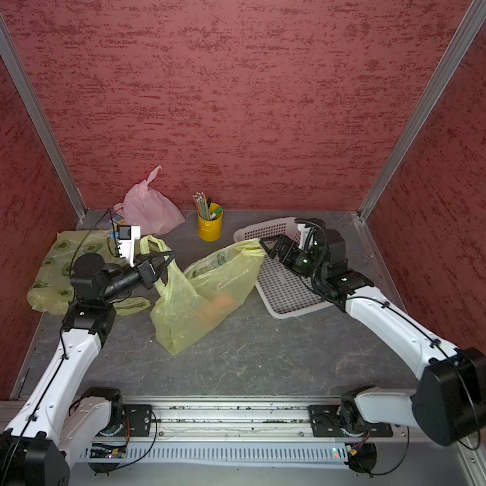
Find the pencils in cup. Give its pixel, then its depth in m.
(207, 208), 1.058 m
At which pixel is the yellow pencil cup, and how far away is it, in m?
(207, 229), 1.078 m
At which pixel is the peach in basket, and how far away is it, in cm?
(207, 313), 77.1 cm
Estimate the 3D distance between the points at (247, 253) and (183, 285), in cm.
19.0
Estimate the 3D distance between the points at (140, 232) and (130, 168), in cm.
54.1
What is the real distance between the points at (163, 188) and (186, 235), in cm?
21.3
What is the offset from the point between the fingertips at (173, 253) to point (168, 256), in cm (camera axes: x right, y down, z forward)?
-1.1, 0.5, -0.6
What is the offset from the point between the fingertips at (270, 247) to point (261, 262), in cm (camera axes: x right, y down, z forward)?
-2.0, 4.3, 2.5
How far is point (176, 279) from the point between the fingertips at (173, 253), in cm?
6.2
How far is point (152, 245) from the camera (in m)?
1.093
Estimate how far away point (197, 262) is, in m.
0.785
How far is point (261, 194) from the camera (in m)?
1.194
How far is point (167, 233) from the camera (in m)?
1.137
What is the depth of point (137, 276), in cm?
64.3
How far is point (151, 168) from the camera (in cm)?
109.5
